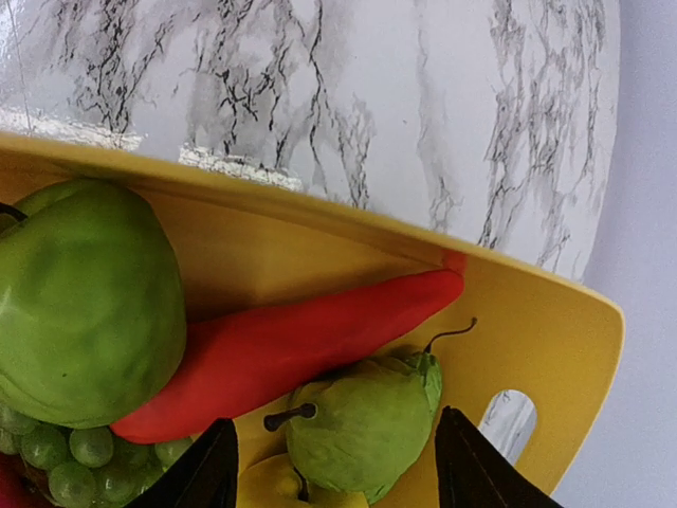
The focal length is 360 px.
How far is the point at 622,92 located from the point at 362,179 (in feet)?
1.281

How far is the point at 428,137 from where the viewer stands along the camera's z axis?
0.625 ft

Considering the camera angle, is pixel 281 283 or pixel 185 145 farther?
pixel 281 283

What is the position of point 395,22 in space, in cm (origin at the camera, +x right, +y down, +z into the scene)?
(3.5, -12.0, 16.5)

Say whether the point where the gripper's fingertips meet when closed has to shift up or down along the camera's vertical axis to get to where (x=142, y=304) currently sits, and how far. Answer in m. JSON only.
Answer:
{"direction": "up", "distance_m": 0.039}

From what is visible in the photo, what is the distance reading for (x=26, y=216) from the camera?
7.3 cm

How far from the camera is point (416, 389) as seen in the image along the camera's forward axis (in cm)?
14.7

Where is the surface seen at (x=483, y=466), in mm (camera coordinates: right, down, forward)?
(34, 47, 65)

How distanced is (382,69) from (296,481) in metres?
0.212

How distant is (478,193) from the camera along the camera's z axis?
0.218m

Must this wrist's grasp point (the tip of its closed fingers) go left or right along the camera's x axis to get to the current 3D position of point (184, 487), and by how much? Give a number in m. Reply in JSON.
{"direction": "left", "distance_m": 0.031}

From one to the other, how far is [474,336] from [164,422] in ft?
0.542

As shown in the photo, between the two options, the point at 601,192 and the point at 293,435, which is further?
the point at 601,192

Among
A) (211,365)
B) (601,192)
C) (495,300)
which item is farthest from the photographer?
(601,192)

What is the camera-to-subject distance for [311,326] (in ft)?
0.463

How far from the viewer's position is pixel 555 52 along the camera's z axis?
0.231m

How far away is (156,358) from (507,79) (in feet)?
0.832

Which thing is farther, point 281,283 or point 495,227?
point 495,227

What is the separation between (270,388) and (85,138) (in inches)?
4.86

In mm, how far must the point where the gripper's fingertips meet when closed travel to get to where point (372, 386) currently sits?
44

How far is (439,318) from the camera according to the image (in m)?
0.205

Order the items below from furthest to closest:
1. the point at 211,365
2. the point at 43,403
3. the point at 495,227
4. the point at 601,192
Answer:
the point at 601,192
the point at 495,227
the point at 211,365
the point at 43,403

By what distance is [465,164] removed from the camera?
0.208 meters

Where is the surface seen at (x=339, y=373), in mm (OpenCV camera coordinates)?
(4, 50, 144)

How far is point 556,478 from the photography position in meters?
0.139

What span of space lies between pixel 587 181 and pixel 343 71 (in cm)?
27.7

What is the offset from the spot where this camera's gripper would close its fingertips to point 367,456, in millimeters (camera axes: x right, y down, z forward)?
(14, 29, 34)
